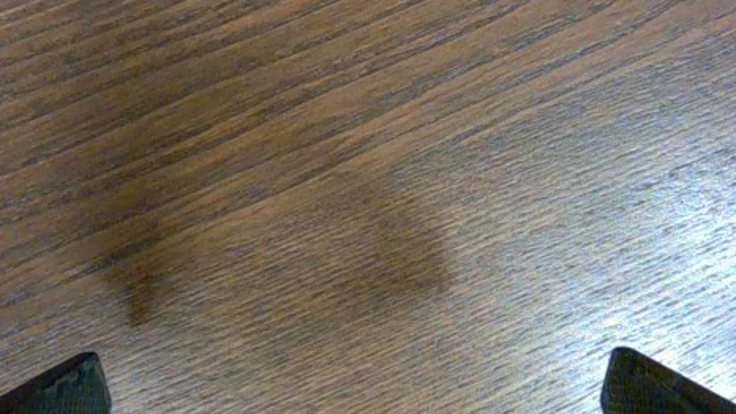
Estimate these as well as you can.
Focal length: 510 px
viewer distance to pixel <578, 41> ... 119 mm.
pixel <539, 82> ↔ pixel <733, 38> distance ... 52 mm.
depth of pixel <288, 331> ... 117 mm.
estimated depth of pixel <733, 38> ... 126 mm.
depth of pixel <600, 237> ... 126 mm.
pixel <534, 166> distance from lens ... 121 mm.
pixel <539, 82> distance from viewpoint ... 119 mm.
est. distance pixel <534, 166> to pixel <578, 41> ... 31 mm.
